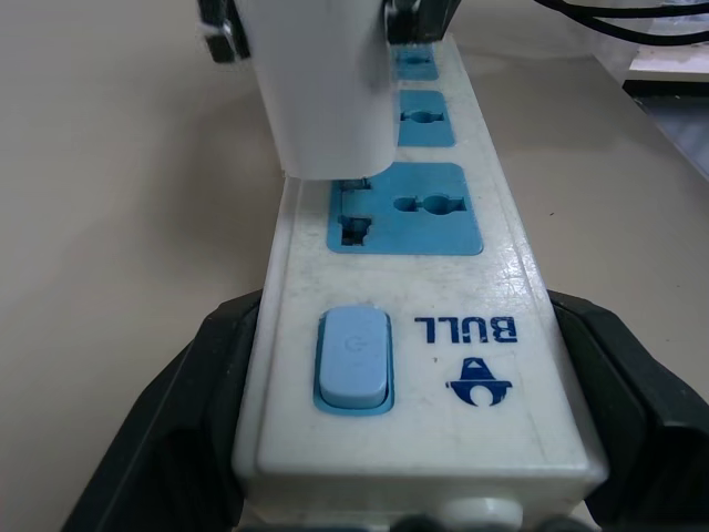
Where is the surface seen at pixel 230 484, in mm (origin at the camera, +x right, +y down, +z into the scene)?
(-19, 33, 66)

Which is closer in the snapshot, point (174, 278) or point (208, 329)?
point (208, 329)

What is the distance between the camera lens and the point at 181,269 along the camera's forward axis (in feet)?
0.41

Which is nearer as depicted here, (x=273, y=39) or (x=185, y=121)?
(x=273, y=39)

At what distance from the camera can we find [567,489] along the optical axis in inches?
2.58

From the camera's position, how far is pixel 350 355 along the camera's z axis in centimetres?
7.0

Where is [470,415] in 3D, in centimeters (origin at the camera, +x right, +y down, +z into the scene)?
(1.8, 2.3, 6.6)

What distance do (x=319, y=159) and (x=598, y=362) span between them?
5.8 centimetres

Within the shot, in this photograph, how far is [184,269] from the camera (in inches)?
4.92

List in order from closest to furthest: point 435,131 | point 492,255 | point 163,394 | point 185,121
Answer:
point 163,394
point 492,255
point 435,131
point 185,121

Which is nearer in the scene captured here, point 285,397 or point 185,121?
point 285,397

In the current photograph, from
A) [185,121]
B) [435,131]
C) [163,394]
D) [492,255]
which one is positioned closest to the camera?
[163,394]

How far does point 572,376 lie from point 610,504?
20mm

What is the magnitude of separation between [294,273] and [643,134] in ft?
0.58

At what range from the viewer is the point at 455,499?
0.222 ft

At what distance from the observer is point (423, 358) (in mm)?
73

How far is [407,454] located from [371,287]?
0.102 ft

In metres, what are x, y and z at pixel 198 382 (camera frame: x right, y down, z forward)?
(-0.023, 0.017, 0.064)

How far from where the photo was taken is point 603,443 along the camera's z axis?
0.07 metres

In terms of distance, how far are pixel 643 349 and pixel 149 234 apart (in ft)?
0.42

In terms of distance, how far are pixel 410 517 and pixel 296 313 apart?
40mm

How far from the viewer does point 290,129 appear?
74mm

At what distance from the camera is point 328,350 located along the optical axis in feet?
0.23
